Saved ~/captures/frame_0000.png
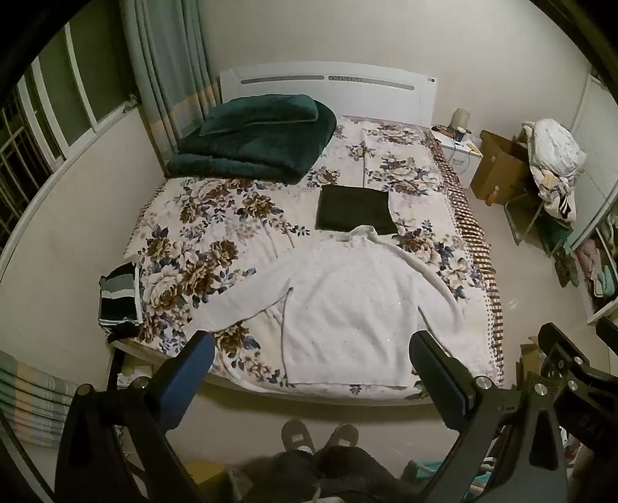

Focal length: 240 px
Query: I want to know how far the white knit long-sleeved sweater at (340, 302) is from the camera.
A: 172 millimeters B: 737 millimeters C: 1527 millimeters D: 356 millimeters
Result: B
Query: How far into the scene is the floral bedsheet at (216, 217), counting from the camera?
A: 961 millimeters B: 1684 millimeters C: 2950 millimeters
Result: A
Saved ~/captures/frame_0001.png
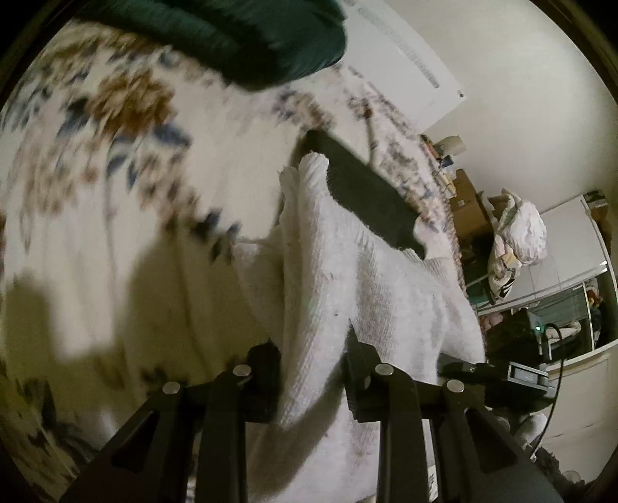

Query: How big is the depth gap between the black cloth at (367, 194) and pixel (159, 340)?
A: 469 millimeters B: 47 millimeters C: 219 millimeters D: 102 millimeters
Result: C
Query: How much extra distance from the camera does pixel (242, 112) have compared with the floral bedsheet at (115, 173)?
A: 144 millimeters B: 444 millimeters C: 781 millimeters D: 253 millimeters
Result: A
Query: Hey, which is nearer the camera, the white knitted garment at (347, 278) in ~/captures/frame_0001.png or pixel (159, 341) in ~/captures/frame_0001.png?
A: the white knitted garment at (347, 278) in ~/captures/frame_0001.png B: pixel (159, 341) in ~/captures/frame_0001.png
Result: A
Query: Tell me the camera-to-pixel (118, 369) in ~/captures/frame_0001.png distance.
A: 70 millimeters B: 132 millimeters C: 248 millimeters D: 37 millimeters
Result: B
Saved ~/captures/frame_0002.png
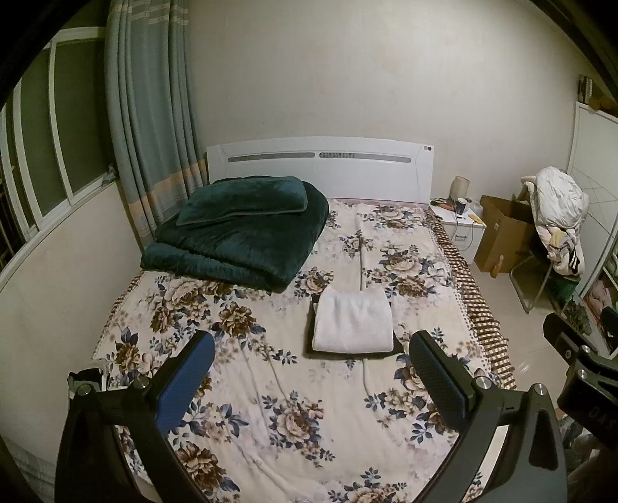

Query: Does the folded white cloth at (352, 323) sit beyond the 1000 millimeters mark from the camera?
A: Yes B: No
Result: B
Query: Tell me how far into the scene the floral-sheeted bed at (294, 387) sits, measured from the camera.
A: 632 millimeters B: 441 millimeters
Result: A
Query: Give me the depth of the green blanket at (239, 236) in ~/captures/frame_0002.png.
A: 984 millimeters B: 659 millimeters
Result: A
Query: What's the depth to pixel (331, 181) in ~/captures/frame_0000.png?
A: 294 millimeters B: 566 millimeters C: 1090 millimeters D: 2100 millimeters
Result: C
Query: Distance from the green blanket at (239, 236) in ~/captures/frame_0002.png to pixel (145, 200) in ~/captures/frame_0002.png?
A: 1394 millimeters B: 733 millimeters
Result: B
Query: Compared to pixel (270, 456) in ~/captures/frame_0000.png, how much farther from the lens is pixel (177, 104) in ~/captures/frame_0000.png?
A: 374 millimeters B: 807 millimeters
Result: A
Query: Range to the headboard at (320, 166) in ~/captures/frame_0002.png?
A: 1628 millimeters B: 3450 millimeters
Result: A
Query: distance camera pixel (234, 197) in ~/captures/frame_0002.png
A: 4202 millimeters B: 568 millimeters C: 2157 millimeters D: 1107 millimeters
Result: D
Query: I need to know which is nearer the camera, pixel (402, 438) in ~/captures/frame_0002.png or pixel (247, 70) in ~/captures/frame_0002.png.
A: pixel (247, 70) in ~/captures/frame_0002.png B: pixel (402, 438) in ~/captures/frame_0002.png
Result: B
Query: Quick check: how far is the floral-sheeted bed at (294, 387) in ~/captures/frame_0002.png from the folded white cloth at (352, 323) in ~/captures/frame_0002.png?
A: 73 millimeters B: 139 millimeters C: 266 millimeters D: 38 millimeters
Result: C
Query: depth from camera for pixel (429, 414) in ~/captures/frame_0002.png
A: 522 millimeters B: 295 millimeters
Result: A
